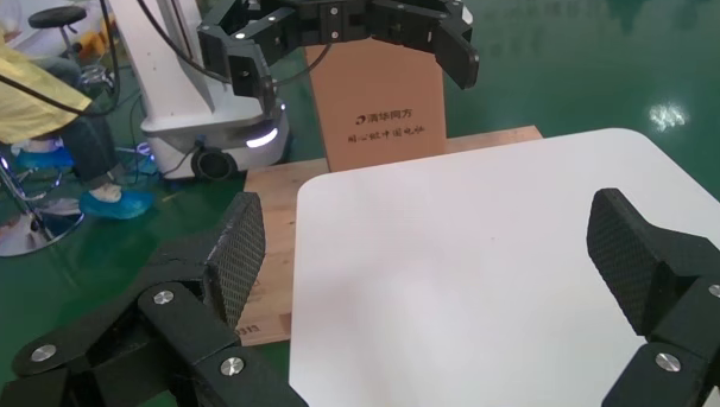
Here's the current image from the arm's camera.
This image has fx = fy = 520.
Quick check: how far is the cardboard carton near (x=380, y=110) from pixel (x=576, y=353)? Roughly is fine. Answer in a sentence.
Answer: My estimate is 91 centimeters.
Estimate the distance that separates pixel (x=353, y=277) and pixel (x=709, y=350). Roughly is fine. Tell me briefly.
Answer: Around 53 centimeters, point to point.
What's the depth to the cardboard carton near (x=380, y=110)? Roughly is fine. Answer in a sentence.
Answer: The cardboard carton near (x=380, y=110) sits about 130 centimeters away.
